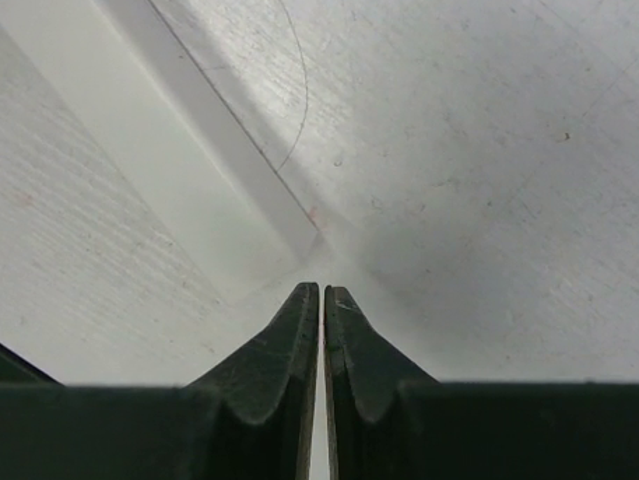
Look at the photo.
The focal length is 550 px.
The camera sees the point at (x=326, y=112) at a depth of 0.157m.
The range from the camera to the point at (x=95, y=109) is 0.145m.
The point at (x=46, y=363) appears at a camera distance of 0.222m.
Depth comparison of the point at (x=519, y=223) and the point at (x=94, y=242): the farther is the point at (x=94, y=242).
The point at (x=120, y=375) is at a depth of 0.217m.
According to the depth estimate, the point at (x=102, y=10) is 0.136m from the camera.
